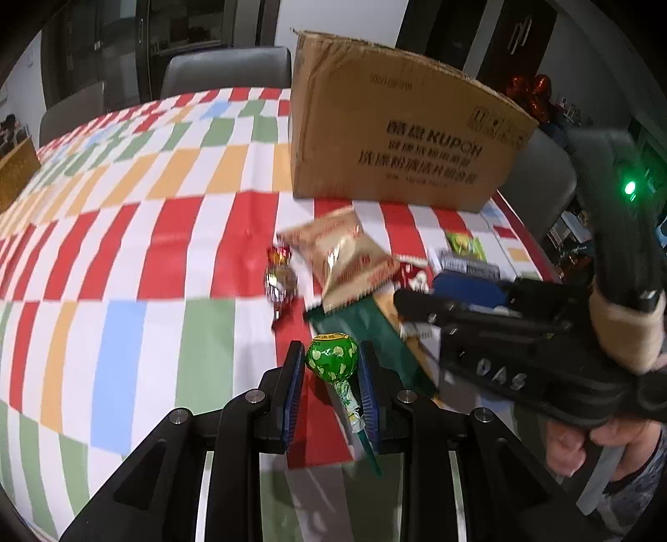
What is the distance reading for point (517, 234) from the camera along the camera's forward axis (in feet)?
0.918

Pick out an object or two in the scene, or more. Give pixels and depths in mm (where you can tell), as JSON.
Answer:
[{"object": "foil candy", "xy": [280, 284], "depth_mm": 160}, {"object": "green lollipop", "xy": [332, 361], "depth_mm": 108}, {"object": "dark green wrapper", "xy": [375, 338]}, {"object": "checked tablecloth", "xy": [125, 259], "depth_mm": 164}]

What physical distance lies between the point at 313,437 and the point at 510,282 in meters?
0.156

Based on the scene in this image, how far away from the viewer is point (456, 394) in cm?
15.1

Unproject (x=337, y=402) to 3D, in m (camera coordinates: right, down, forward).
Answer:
(0.004, 0.070, 0.140)

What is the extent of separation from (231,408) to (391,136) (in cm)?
20.9

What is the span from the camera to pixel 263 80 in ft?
1.666

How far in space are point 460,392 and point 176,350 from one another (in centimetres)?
19.3

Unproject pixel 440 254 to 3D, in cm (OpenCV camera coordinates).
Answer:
(9.5, -2.5, 20.8)

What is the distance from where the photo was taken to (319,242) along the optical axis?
161 millimetres

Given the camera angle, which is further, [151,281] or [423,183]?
[423,183]

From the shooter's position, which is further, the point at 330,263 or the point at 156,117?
the point at 156,117

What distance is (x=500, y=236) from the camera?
0.265m

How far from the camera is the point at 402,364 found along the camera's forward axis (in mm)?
149

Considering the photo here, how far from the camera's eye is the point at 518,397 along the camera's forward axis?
2.47 inches

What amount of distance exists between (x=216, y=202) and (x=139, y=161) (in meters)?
0.176

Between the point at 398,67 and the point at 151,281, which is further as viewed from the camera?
the point at 151,281

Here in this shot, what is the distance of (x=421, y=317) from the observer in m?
0.134
